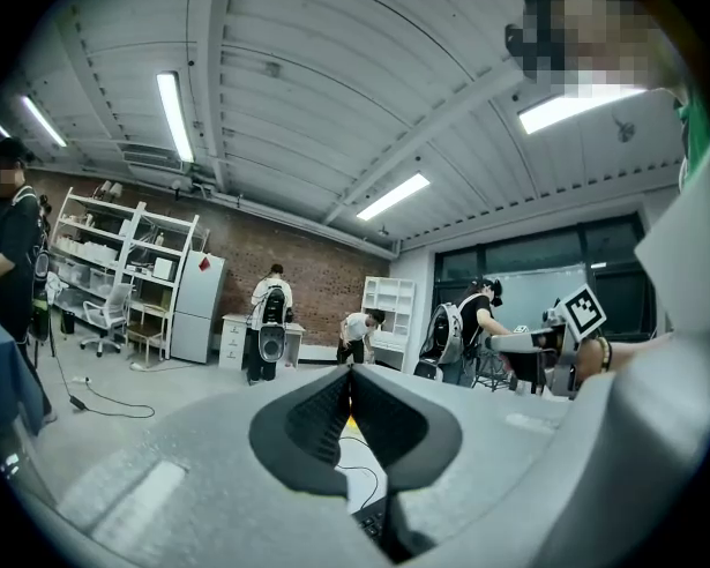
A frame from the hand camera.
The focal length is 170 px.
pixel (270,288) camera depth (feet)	6.6
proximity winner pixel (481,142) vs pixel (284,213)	pixel (481,142)
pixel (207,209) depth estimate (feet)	7.8
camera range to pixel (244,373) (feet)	6.8
